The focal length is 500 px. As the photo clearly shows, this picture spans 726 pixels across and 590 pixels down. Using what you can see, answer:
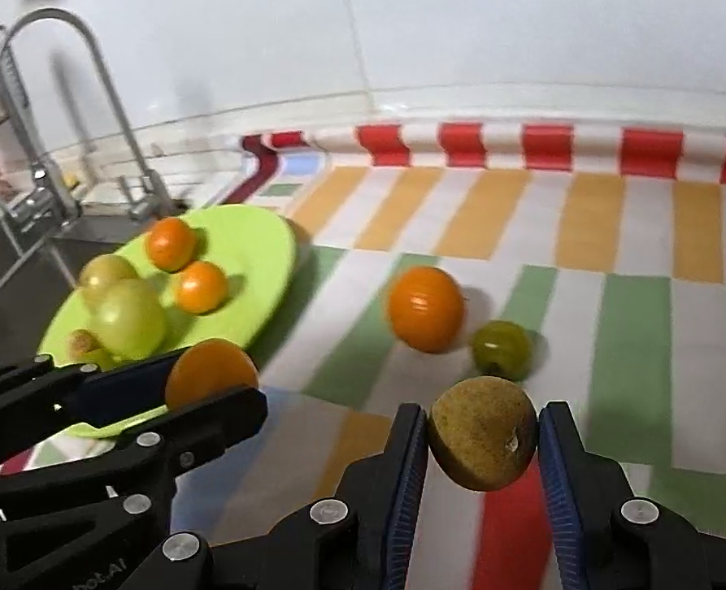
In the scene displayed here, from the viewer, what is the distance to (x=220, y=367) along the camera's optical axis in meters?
0.17

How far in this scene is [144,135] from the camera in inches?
22.75

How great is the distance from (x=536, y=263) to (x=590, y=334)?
0.06 m

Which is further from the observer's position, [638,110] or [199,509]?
[638,110]

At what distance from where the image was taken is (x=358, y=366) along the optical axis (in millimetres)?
256

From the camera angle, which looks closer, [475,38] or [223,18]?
[475,38]

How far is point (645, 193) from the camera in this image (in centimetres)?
29.4

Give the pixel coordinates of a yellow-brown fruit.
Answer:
[483, 434]

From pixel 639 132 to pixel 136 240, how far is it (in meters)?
0.41

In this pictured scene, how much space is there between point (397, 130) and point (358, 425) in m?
0.24

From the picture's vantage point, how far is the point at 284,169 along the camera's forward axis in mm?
473

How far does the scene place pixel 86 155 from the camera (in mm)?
671

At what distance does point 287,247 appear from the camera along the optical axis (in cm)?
32.4

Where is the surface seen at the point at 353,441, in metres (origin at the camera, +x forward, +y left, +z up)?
(0.222, 0.006, -0.066)

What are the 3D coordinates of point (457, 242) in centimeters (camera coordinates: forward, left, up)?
(31.0, -5.9, 3.3)

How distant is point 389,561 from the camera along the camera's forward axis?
0.07 metres

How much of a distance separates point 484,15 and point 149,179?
1.156 feet

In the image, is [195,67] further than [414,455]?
Yes
